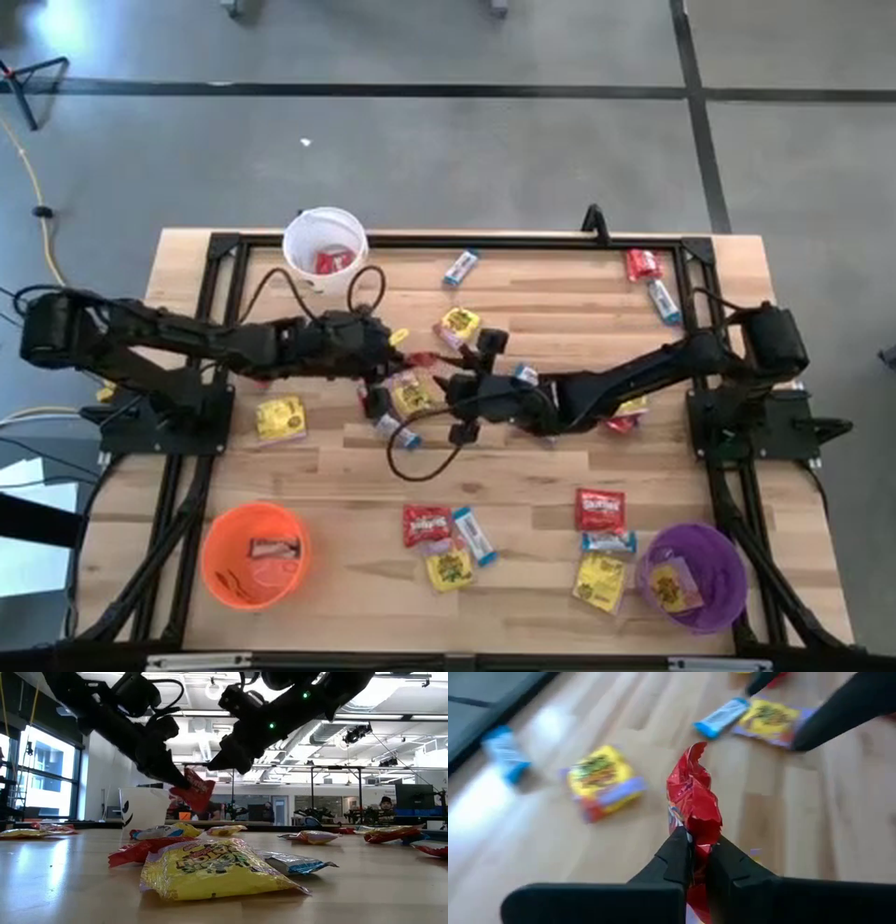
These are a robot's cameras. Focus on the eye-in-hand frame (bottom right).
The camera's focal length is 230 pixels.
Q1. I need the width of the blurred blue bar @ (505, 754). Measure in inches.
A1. approx. 1.3 in

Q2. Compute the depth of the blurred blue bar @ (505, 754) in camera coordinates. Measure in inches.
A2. approx. 10.0 in

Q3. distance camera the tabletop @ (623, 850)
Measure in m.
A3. approx. 0.207 m

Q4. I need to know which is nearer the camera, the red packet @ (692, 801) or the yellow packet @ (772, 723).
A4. the red packet

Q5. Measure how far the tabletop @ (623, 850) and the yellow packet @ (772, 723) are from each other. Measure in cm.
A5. approx. 22.9 cm

